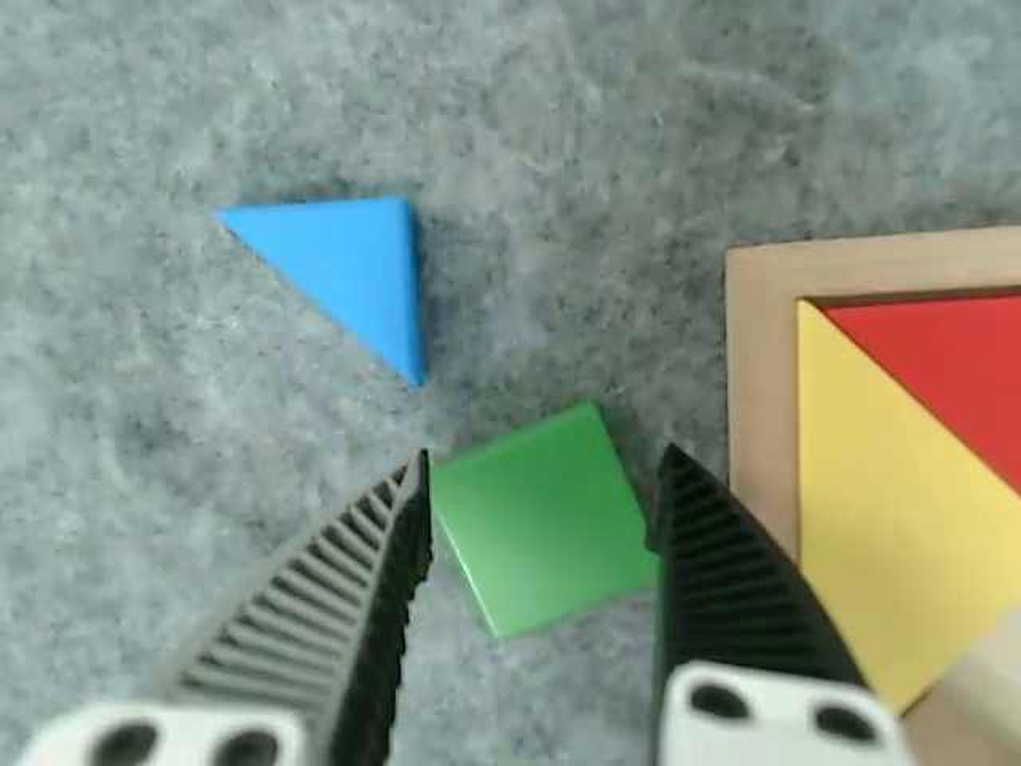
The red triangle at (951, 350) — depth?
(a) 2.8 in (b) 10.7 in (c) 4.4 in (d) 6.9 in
c
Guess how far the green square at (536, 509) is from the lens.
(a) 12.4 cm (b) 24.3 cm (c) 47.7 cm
a
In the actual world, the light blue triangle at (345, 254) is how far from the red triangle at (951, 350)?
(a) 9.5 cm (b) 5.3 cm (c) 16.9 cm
a
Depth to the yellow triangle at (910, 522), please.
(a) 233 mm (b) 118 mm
b
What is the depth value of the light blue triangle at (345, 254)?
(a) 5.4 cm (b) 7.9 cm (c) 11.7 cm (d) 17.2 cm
c
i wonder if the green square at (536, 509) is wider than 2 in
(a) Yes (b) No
b
